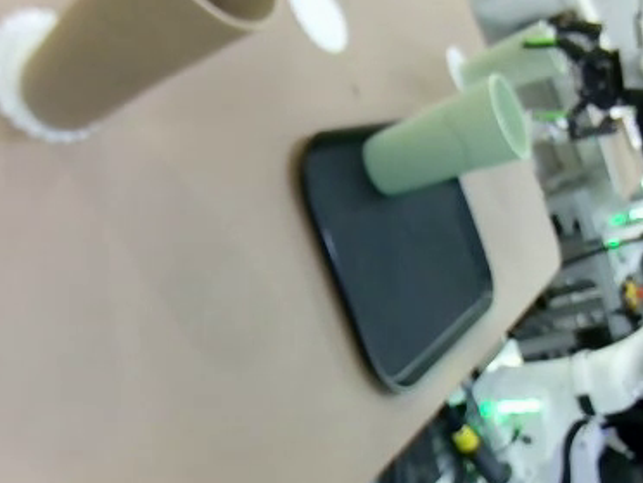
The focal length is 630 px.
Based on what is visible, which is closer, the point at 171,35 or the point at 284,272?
the point at 171,35

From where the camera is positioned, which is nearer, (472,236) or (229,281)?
(229,281)

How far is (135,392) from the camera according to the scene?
40.1 centimetres

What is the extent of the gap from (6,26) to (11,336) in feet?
0.69

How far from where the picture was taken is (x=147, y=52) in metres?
0.31

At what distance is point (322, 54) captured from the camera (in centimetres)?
66.9

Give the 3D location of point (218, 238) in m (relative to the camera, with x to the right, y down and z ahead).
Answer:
(-0.083, -0.004, 0.507)

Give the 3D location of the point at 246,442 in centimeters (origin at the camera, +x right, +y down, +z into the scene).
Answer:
(-5.7, 15.0, 45.3)

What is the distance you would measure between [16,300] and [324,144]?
0.35 metres

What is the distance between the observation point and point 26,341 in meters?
0.35

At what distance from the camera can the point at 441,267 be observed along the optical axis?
73.6 cm

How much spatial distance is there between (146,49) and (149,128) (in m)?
0.18

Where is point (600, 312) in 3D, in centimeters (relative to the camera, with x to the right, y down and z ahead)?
(132.7, 31.3, 277.3)

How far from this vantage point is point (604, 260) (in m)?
2.63

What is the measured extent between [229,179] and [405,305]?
0.769 feet

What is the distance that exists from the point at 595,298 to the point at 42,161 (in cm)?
282.8

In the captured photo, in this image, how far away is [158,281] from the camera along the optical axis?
437 mm

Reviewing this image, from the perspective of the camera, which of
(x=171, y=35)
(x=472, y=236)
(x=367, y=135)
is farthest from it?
(x=472, y=236)

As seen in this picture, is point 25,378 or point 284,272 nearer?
point 25,378

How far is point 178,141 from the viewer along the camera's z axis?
50.7 cm

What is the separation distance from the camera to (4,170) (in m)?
0.37

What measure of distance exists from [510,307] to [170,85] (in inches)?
22.65

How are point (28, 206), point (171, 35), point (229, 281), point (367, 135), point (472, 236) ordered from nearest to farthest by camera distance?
point (171, 35)
point (28, 206)
point (229, 281)
point (367, 135)
point (472, 236)
